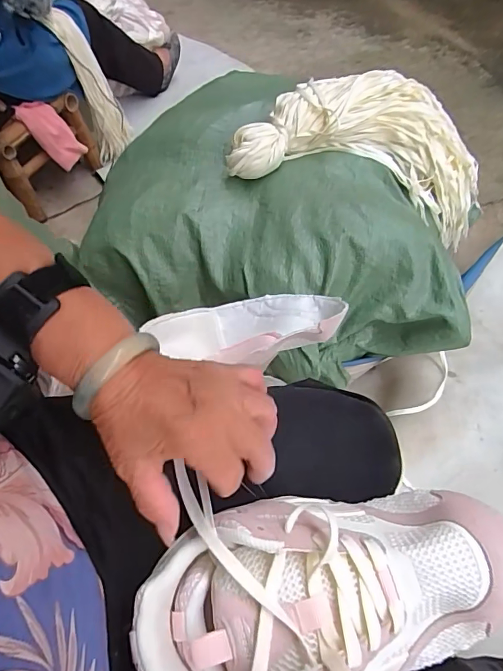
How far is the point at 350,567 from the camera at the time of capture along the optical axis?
277 millimetres

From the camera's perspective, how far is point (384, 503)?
0.333 m

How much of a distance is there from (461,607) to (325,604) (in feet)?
0.276

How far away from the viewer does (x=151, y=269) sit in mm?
736

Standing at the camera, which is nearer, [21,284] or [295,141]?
[21,284]

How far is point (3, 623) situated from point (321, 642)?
0.170 meters

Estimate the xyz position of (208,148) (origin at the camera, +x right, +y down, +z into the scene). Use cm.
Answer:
(-8.2, -35.4, 80.1)

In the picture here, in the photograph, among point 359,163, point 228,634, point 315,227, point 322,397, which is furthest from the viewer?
point 359,163

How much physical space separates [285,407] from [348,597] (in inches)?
5.71

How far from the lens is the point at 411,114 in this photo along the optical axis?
29.06 inches

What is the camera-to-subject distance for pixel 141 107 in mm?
1670

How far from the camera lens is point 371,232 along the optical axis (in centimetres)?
64.8

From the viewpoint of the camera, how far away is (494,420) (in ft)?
2.580

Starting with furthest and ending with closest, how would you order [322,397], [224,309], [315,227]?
1. [315,227]
2. [224,309]
3. [322,397]

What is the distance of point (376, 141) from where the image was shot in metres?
0.743

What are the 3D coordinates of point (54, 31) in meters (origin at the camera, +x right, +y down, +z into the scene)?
(-0.490, -0.754, 1.032)

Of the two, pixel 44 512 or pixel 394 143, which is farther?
pixel 394 143

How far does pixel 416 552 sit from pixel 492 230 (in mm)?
1051

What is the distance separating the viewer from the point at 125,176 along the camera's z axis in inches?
33.14

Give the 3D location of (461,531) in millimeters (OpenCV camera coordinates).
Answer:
(131, 121, 284)

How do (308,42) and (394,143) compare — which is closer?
(394,143)

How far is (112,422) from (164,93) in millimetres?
1757

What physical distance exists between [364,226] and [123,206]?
43.1 cm
